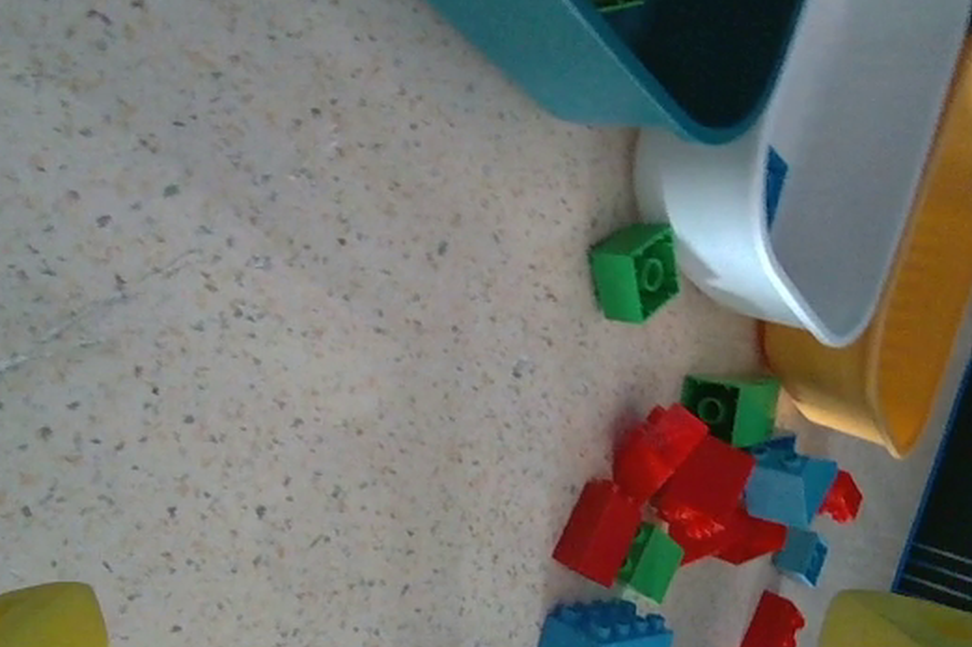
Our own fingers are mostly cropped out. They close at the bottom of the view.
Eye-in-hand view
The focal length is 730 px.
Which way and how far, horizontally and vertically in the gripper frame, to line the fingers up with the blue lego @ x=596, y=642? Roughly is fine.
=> 6 centimetres right and 18 centimetres down
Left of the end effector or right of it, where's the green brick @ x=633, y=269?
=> right
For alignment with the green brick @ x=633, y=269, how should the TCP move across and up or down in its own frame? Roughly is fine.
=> 7 centimetres right and 3 centimetres down
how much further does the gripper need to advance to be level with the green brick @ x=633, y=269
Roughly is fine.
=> approximately 21 centimetres
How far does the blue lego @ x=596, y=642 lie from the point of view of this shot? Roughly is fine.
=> approximately 31 centimetres
